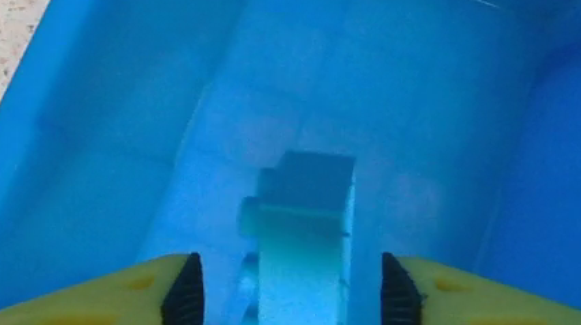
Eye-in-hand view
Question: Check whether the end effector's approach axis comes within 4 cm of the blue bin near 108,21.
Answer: no

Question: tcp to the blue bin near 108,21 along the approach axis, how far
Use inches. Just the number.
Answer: 2.1

